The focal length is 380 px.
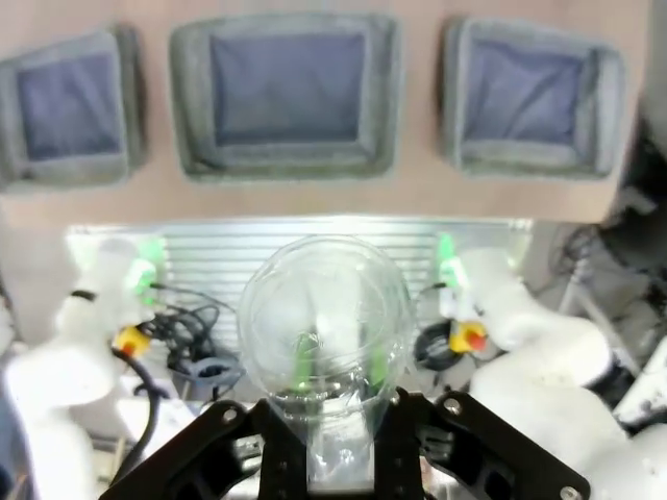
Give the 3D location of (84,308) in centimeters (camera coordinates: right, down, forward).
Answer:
(-44.7, 9.2, 58.7)

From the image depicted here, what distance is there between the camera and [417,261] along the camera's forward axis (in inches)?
33.17

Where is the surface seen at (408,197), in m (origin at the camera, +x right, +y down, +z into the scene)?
(0.122, -0.097, 0.595)

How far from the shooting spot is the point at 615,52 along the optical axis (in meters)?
0.393

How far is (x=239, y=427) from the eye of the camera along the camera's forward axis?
9.6 centimetres

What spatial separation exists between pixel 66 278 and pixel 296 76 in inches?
73.05

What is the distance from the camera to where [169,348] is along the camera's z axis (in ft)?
2.992

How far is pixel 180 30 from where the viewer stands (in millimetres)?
379

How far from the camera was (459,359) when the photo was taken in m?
0.991

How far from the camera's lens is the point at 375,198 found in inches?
23.36

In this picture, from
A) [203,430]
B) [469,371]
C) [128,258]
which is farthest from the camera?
[469,371]

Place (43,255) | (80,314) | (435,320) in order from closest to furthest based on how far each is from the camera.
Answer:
(80,314) < (435,320) < (43,255)

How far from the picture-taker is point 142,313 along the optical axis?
78.9 cm

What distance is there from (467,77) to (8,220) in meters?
0.856

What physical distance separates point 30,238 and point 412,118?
6.421 ft

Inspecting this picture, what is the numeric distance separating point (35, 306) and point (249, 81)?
218.3 centimetres

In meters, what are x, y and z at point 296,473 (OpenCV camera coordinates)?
(-0.008, 0.051, 0.080)

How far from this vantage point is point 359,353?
98 mm

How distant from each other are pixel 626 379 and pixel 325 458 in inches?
100.38

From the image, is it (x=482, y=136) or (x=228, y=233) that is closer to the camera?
(x=482, y=136)

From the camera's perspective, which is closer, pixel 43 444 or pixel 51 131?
pixel 43 444

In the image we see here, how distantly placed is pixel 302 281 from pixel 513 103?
0.548 m

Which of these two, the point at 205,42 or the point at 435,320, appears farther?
the point at 435,320
